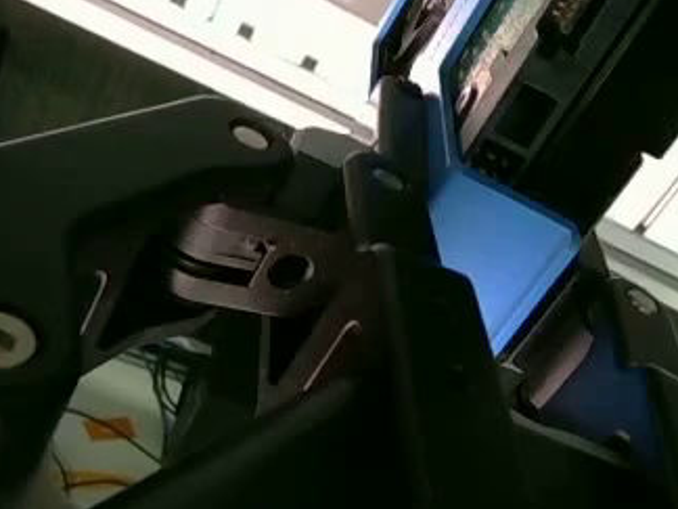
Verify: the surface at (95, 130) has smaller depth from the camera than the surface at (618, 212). yes
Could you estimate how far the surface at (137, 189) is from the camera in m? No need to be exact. 0.09 m
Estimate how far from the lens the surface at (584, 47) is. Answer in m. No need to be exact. 0.12 m
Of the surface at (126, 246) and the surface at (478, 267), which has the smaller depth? the surface at (126, 246)
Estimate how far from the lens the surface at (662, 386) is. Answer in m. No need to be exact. 0.10 m
